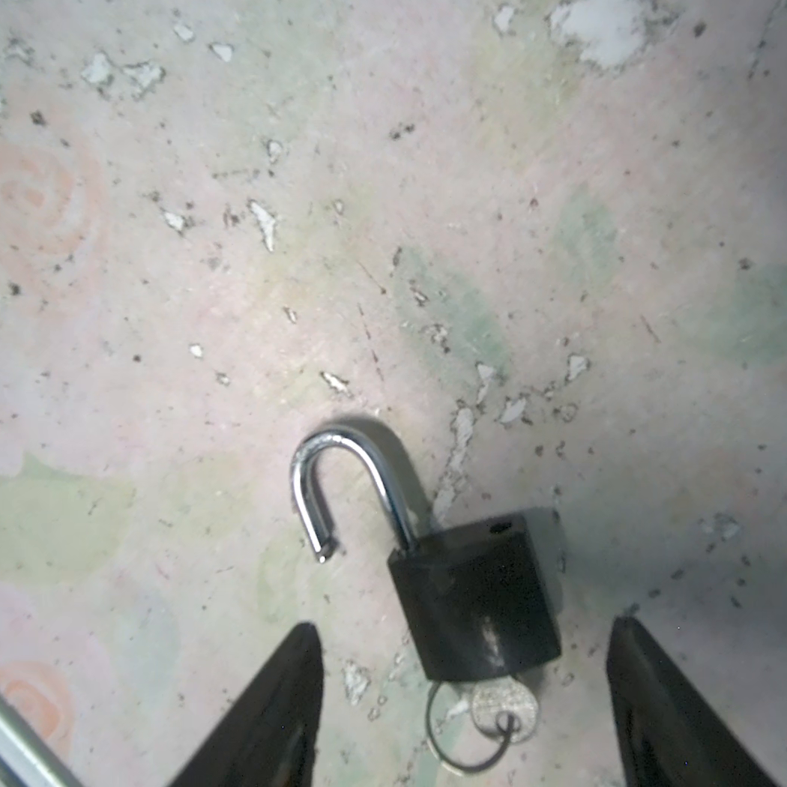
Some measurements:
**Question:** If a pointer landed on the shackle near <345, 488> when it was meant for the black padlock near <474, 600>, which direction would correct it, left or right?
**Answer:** Right.

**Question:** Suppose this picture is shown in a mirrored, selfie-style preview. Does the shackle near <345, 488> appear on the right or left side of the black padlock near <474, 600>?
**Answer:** Right.

